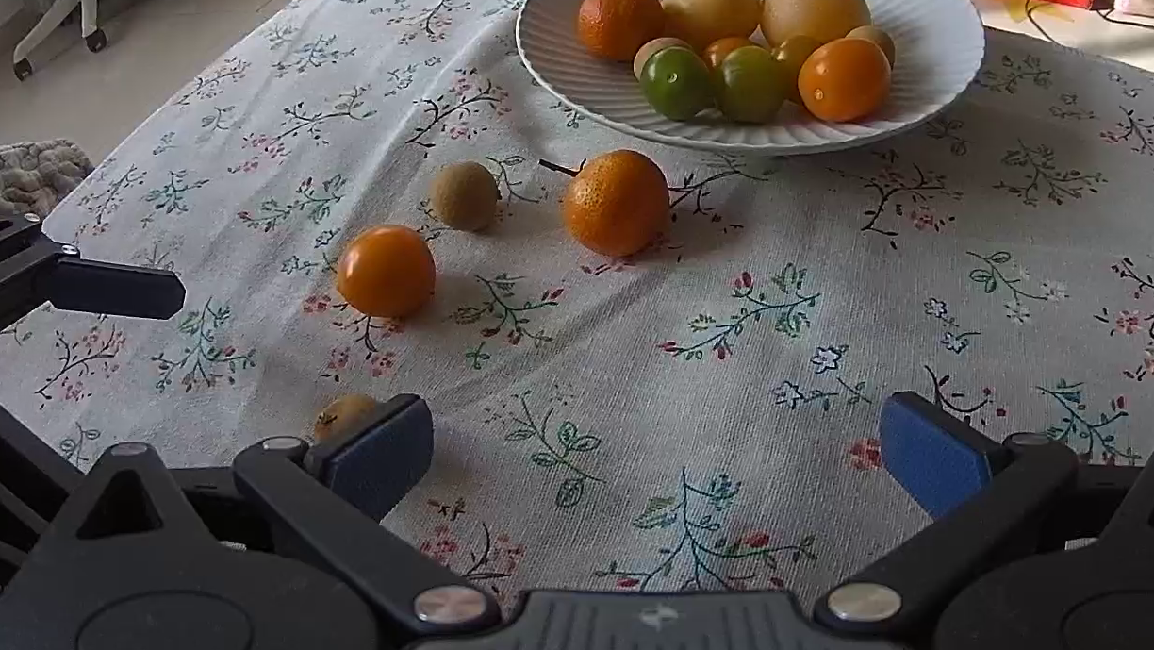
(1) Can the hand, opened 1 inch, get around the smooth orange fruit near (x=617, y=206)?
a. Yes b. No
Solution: b
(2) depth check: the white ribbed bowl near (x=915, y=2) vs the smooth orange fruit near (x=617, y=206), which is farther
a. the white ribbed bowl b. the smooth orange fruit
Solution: a
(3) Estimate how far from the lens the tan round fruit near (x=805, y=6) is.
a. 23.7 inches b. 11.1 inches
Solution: b
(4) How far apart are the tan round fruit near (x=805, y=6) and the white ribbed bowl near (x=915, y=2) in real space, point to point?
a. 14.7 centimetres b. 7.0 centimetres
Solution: b
